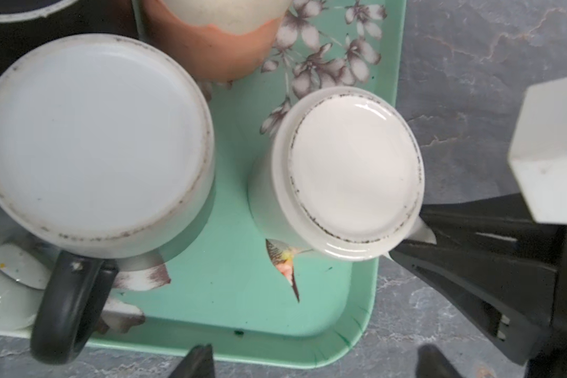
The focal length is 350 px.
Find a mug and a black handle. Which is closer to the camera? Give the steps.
Mug: pixel (355, 171), depth ≈ 16.7 cm
Black handle: pixel (71, 311), depth ≈ 13.5 cm
Compare the depths: 13.5 < 16.7
Closer: black handle
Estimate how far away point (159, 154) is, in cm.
12.1
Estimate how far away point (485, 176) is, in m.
0.315
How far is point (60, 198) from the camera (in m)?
0.109
